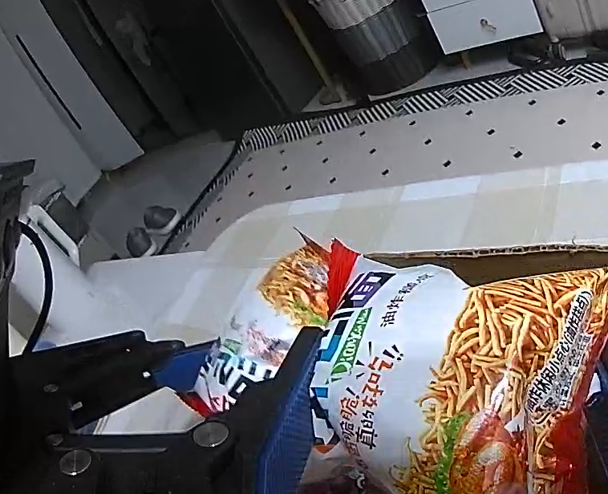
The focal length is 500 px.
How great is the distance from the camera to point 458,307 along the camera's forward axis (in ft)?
0.360

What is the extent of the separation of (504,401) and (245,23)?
223.2 centimetres

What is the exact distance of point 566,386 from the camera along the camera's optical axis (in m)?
0.089

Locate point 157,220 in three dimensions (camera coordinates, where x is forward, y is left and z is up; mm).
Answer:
(2378, 737, 121)

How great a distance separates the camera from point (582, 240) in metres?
0.323

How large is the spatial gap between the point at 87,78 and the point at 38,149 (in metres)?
0.837

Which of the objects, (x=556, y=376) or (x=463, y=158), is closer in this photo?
(x=556, y=376)

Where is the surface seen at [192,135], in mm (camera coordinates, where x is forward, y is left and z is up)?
(2995, 726, 668)

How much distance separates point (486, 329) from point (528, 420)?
0.023m

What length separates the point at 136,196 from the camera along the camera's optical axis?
300.3cm

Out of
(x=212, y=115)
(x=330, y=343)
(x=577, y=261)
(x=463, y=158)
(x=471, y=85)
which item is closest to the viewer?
(x=330, y=343)

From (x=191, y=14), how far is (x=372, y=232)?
6.725ft

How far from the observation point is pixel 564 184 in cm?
37.2

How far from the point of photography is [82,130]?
138.17 inches

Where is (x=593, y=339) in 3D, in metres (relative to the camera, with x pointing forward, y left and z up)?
(0.092, -0.061, -0.021)

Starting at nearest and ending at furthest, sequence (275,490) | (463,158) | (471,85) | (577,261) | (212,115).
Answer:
(275,490)
(577,261)
(463,158)
(471,85)
(212,115)

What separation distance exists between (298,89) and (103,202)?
1903 millimetres

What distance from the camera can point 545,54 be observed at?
4.868 feet

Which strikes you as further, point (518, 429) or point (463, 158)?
point (463, 158)

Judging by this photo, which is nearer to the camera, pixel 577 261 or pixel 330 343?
pixel 330 343

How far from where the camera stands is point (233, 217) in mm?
1981

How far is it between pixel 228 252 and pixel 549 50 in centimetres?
142.7

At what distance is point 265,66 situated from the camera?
2.164 m
